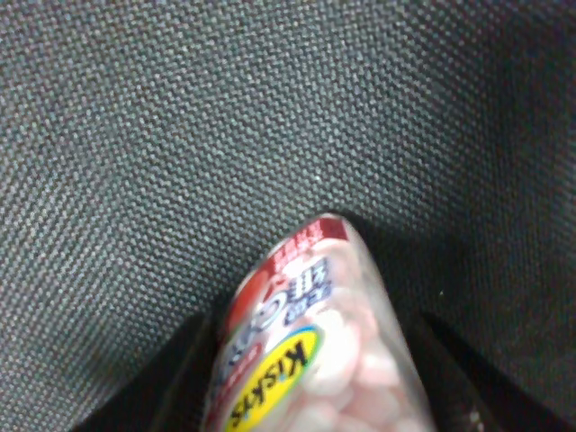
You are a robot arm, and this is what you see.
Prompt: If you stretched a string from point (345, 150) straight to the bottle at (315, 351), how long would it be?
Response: 4.7cm

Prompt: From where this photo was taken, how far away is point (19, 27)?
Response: 10.5cm

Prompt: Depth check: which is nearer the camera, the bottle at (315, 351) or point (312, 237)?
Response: the bottle at (315, 351)

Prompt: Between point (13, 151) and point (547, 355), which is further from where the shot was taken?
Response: point (547, 355)

